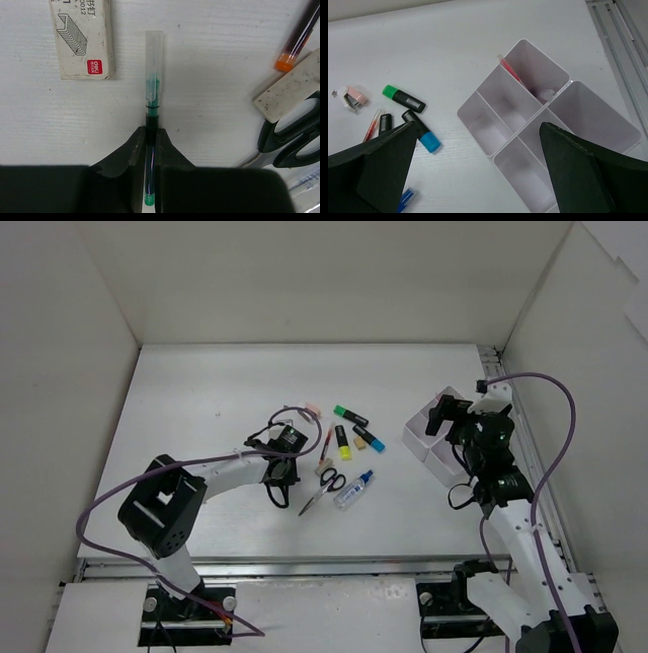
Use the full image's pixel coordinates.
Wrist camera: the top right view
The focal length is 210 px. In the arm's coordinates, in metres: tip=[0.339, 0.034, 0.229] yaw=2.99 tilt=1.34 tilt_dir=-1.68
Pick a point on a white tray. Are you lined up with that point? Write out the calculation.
White tray: pixel (589, 108)
Where the gripper would land, going straight down: (499, 167)
Error right in the image ≈ 0.124 m
Error up in the image ≈ 0.060 m
Image right, in the arm's axes = (cos(yaw), sin(yaw)) = (cos(2.99), sin(2.99)) = (-0.989, 0.151)
Image up, in the arm's axes = (-sin(yaw), cos(yaw)) = (-0.151, -0.989)
Move = error right × image right + error up × image up = 0.124 × (-0.989, 0.151) + 0.060 × (-0.151, -0.989) = (-0.132, -0.041) m
New position = tip + move = (0.339, 0.034) + (-0.132, -0.041) = (0.207, -0.007) m
Distance to move = √((-0.132)² + (-0.041)²) = 0.138 m
Lined up (within 0.02 m)? 0.138 ≥ 0.02, so no
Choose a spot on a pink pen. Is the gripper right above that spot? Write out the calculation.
Pink pen: pixel (510, 69)
Where the gripper would land, going straight down: (499, 167)
Error right in the image ≈ 0.028 m
Error up in the image ≈ 0.131 m
Image right, in the arm's axes = (cos(yaw), sin(yaw)) = (cos(2.99), sin(2.99)) = (-0.989, 0.151)
Image up, in the arm's axes = (-sin(yaw), cos(yaw)) = (-0.151, -0.989)
Move = error right × image right + error up × image up = 0.028 × (-0.989, 0.151) + 0.131 × (-0.151, -0.989) = (-0.047, -0.125) m
New position = tip + move = (0.339, 0.034) + (-0.047, -0.125) = (0.292, -0.091) m
Distance to move = √((-0.047)² + (-0.125)²) = 0.134 m
Lined up (within 0.02 m)? 0.134 ≥ 0.02, so no
